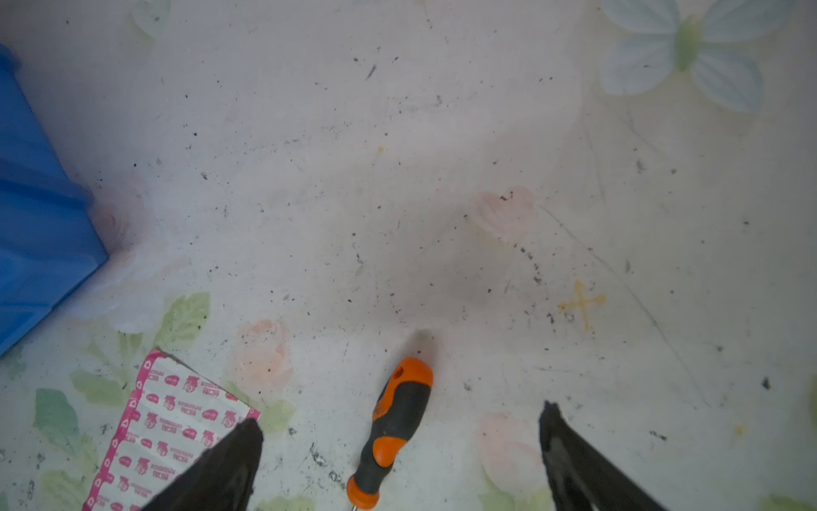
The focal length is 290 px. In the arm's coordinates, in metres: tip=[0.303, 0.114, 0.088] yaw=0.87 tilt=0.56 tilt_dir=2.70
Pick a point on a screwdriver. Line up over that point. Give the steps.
Screwdriver: at (392, 437)
Spot straight below the gripper: (415, 378)
Offset right in the image ≈ -0.012 m
Offset up in the image ≈ -0.029 m
Image right, in the arm's axes = (cos(yaw), sin(yaw)) = (cos(0.87), sin(0.87)) = (0.645, 0.764)
Image up, in the arm's axes = (-sin(yaw), cos(yaw)) = (-0.764, 0.645)
Move = offset right × image right + offset up × image up = -0.012 × (0.645, 0.764) + (-0.029) × (-0.764, 0.645) = (0.014, -0.028) m
New position = tip + move = (0.303, 0.114) + (0.014, -0.028) = (0.317, 0.086) m
Distance to move = √(0.014² + (-0.028)²) = 0.031 m
Lined up before the move (within 0.02 m)? 0.031 ≥ 0.02, so no
